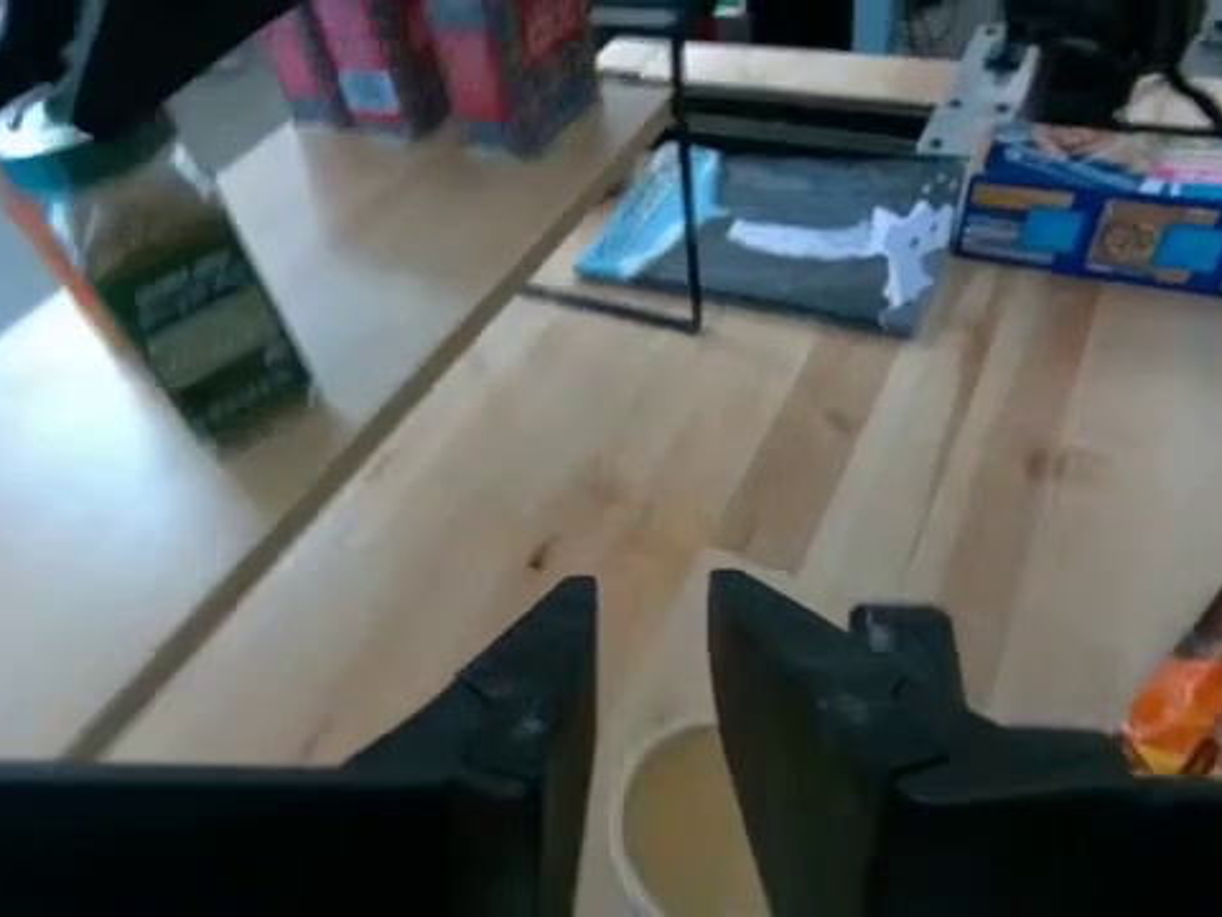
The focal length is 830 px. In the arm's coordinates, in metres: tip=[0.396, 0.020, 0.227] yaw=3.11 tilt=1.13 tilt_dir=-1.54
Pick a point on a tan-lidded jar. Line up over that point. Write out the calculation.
Tan-lidded jar: pixel (678, 816)
Where the gripper would land: (688, 899)
Gap right in the picture ≈ -0.001 m
Gap up in the picture ≈ 0.019 m
Picture right, in the arm's axes = (cos(yaw), sin(yaw)) = (cos(3.11), sin(3.11)) = (-1.000, 0.032)
Picture up, in the arm's axes = (-sin(yaw), cos(yaw)) = (-0.032, -1.000)
Move = gap right · picture right + gap up · picture up = -0.001 · (-1.000, 0.032) + 0.019 · (-0.032, -1.000) = (0.000, -0.019) m
New position = tip + move = (0.396, 0.020) + (0.000, -0.019) = (0.396, 0.001) m
Distance to move = √(0.000² + (-0.019)²) = 0.019 m
Lined up already (within 0.02 m)? 0.019 < 0.02, so yes
